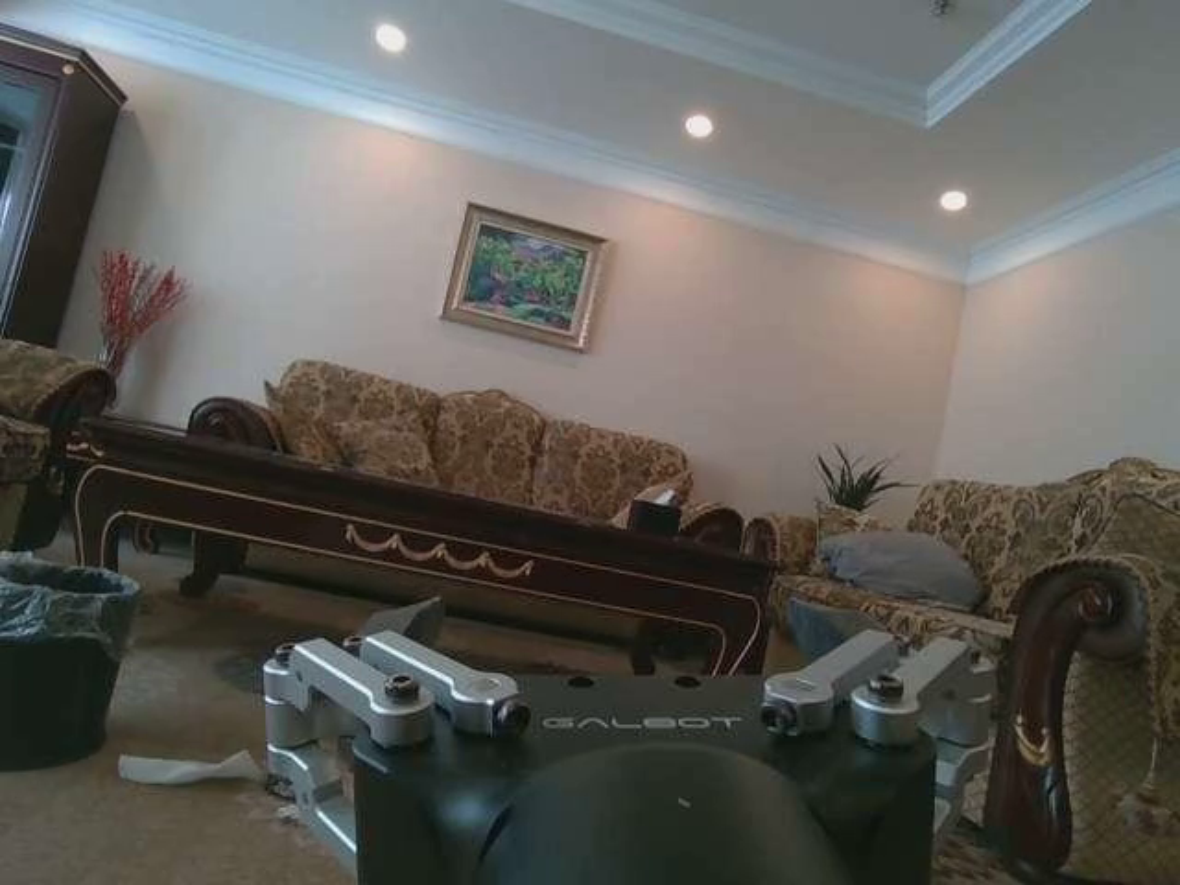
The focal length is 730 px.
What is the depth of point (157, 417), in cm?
350.9
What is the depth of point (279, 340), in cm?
372.7
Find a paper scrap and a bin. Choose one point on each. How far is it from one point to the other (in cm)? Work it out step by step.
Paper scrap: at (187, 767), depth ≈ 110.3 cm
Bin: at (56, 653), depth ≈ 105.4 cm
Gap across the image ≈ 25.3 cm
Depth gap = 110.3 − 105.4 = 4.9 cm
Distance = √(gap across the image² + depth gap²) = √(25.3² + 4.9²) = 25.8 cm
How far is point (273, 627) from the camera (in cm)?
214.9
